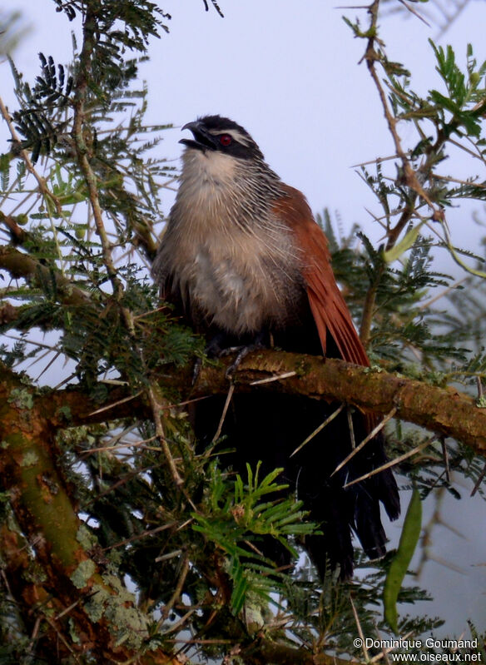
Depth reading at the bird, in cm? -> 88.9 cm
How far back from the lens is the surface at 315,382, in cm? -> 76.1 cm
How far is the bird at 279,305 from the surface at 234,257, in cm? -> 5.0 cm
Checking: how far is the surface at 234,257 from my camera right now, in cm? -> 89.2 cm
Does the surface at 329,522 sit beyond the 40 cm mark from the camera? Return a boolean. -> true
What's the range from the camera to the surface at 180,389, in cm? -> 79.0 cm
